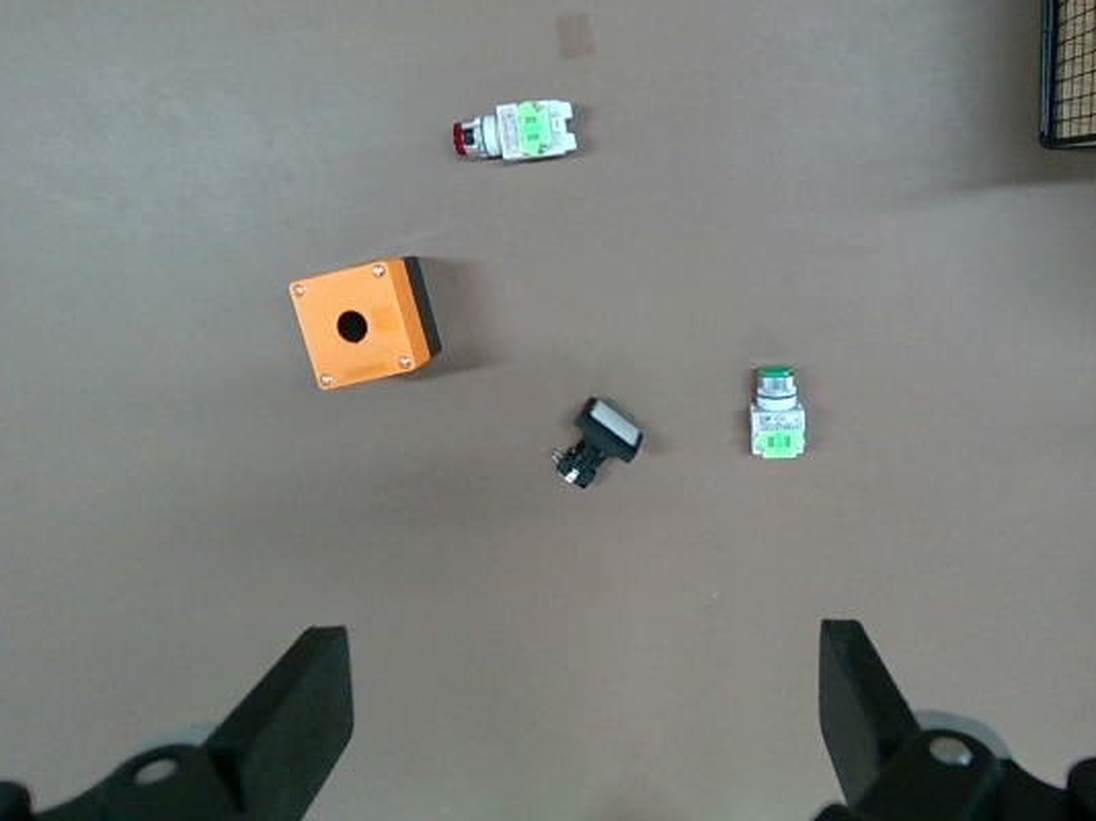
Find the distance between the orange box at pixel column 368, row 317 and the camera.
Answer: About 531 mm
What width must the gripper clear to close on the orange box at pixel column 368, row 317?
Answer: About 87 mm
